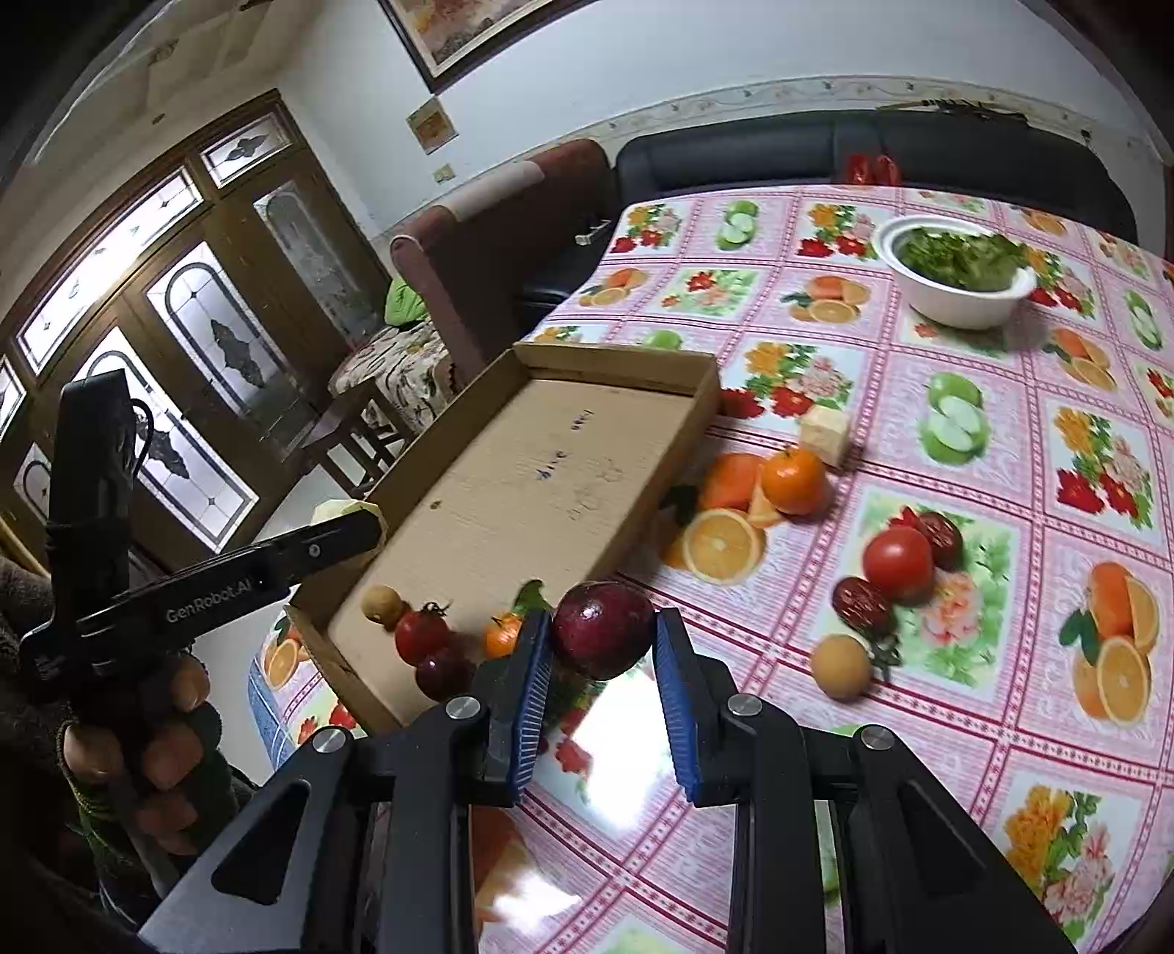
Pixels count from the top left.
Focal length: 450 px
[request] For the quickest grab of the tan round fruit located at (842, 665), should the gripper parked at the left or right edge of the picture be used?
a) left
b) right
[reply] b
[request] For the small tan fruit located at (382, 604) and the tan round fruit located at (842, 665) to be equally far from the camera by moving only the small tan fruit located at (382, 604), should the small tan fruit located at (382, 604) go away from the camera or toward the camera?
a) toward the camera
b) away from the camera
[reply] a
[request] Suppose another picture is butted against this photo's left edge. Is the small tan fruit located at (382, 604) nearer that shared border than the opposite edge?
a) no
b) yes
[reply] b
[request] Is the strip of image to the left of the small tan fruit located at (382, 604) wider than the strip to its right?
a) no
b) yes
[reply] a
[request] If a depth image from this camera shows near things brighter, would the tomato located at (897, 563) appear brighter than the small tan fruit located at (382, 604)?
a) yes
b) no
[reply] a
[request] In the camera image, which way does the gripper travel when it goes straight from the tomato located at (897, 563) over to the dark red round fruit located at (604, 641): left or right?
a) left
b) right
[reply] a
